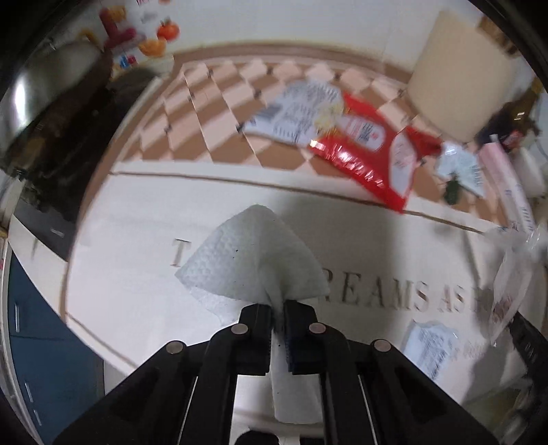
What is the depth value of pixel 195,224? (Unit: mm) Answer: 248
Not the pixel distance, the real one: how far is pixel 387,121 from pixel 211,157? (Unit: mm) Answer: 303
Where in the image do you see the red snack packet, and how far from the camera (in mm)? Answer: 370,150, 270 mm
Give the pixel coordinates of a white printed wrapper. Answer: 294,109
